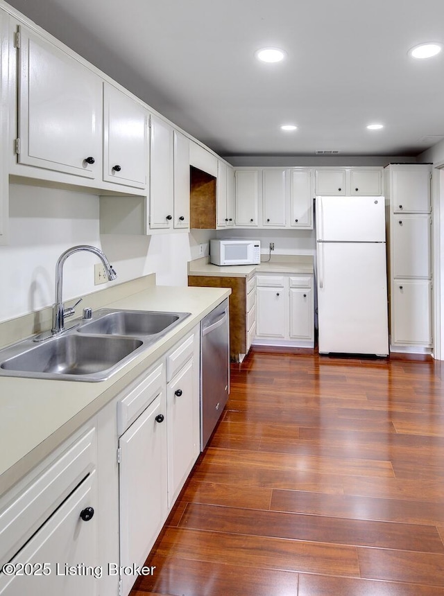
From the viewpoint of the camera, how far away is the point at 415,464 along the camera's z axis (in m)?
2.65

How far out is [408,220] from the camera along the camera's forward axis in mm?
4902

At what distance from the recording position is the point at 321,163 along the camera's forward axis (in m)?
5.71

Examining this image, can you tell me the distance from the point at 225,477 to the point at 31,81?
2087 mm

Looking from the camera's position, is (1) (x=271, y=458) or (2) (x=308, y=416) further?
(2) (x=308, y=416)

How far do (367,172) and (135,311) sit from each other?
386cm

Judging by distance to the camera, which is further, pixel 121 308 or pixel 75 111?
pixel 121 308

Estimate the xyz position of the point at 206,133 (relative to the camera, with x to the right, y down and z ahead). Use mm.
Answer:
(-148, -1566, 4336)

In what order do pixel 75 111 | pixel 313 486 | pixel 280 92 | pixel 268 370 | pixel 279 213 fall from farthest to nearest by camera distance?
1. pixel 279 213
2. pixel 268 370
3. pixel 280 92
4. pixel 313 486
5. pixel 75 111

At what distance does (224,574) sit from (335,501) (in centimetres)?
76

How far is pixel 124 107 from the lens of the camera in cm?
221

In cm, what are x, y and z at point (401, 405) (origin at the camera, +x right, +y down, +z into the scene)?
(140, 84, 355)

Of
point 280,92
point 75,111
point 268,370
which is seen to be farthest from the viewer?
point 268,370

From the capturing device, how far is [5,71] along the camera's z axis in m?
1.34

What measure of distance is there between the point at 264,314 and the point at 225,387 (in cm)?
206

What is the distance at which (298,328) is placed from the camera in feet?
17.0

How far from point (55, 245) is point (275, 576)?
67.6 inches

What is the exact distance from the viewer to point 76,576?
116 centimetres

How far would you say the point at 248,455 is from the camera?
2.76 metres

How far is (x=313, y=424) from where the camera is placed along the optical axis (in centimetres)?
320

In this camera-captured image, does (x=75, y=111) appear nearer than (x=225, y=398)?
Yes

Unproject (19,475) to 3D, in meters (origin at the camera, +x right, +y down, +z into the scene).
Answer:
(-0.41, 0.36, 0.92)

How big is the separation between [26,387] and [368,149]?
4.79 metres
